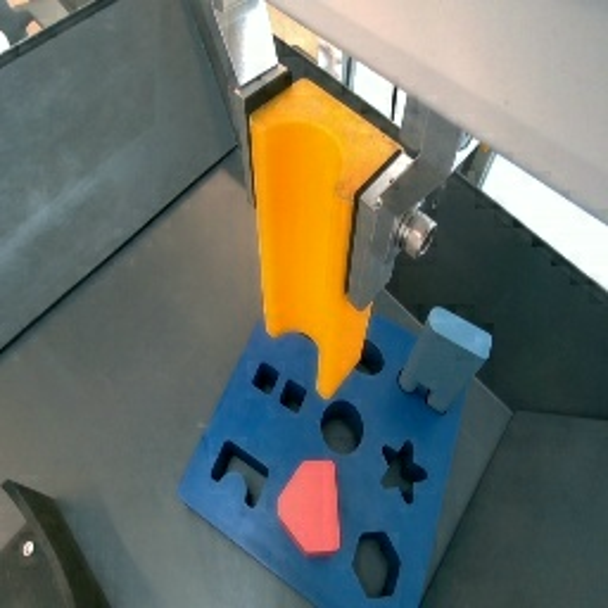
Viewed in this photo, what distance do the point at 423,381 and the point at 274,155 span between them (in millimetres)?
282

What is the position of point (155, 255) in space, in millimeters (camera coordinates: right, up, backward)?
(-198, 51, -518)

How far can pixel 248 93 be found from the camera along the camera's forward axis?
0.422 feet

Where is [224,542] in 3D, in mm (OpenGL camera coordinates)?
(-75, -185, -380)

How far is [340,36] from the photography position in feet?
0.267

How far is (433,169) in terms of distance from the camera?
0.105 m

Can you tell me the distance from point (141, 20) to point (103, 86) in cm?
9.3

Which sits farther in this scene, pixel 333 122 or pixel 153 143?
pixel 153 143

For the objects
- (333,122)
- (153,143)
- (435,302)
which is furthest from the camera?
(153,143)

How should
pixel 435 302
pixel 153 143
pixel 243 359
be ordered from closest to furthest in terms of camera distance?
pixel 243 359 → pixel 435 302 → pixel 153 143

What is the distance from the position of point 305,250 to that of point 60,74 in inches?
19.00

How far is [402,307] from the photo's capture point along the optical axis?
0.489 metres

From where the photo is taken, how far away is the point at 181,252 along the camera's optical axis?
0.520m

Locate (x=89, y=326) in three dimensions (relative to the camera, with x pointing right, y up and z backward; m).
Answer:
(-0.268, -0.022, -0.473)

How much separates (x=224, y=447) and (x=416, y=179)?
31.8 cm

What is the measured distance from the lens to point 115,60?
1.656ft

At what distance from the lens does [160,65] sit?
1.751 feet

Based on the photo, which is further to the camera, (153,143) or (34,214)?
(153,143)

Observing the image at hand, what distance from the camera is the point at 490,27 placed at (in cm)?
6.1

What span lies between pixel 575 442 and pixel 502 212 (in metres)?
0.188

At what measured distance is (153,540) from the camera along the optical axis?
14.95 inches

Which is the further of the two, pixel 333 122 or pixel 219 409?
pixel 219 409

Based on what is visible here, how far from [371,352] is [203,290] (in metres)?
0.230
